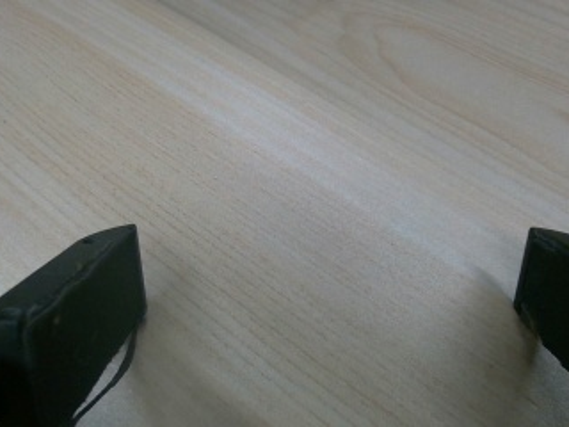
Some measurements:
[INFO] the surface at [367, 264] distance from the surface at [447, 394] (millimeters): 36
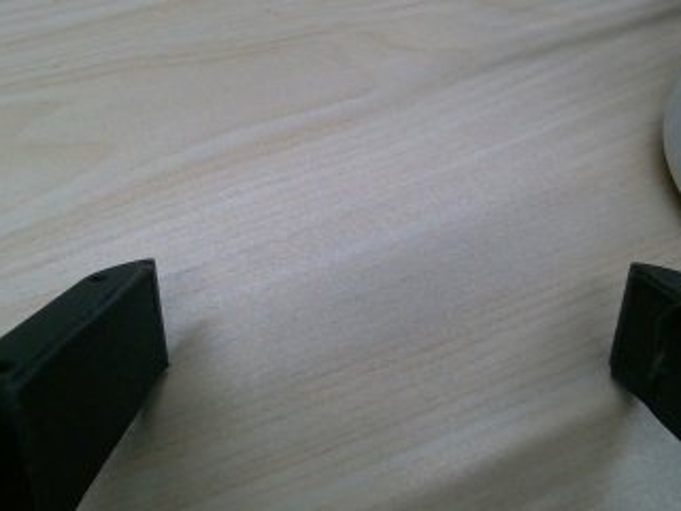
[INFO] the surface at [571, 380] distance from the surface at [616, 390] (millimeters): 9
